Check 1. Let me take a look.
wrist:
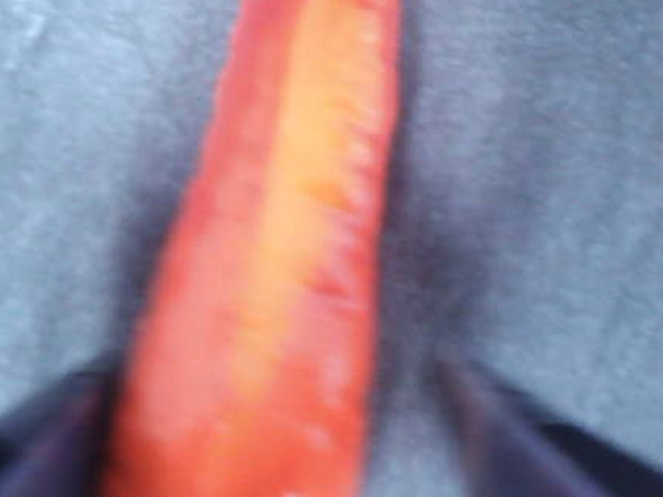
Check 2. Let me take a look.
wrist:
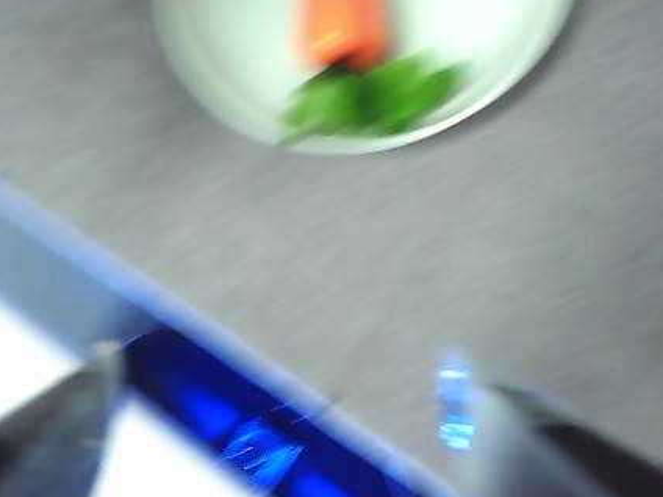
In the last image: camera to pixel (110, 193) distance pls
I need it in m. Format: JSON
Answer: {"answer_m": 0.363}
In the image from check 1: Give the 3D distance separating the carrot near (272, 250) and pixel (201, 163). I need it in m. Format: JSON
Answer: {"answer_m": 0.020}
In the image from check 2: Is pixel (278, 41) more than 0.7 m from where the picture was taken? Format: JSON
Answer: {"answer": false}
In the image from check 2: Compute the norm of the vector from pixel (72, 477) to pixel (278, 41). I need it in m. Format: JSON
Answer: {"answer_m": 0.293}
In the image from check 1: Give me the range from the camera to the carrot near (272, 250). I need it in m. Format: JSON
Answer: {"answer_m": 0.101}
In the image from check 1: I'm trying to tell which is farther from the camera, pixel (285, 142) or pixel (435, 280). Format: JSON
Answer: {"answer": "pixel (435, 280)"}
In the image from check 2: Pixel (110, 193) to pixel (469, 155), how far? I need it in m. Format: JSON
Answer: {"answer_m": 0.184}
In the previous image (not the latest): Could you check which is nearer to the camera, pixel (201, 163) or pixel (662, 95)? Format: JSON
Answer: {"answer": "pixel (201, 163)"}
